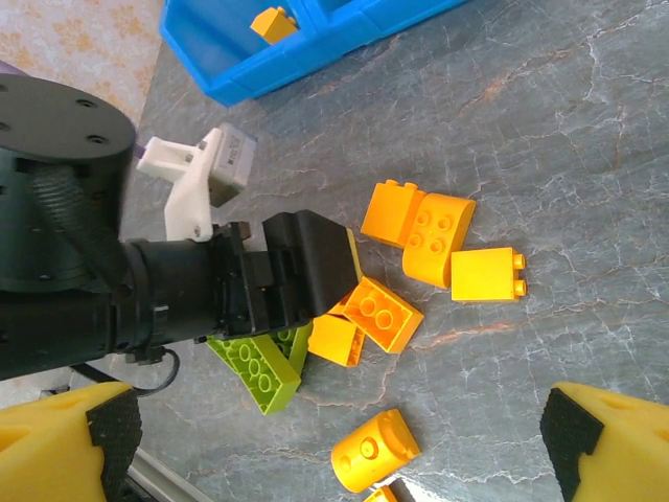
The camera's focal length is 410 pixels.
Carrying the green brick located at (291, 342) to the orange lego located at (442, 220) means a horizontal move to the right in the frame.
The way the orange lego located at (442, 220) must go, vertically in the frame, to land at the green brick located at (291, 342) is down.
